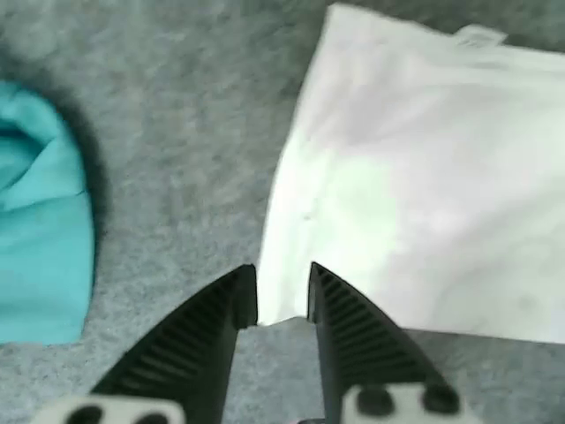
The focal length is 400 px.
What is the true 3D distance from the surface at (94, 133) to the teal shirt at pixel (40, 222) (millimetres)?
About 42 millimetres apart.
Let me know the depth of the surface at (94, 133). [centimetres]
I'd say 16.9 centimetres.
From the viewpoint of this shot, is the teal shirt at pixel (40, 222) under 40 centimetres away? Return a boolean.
true
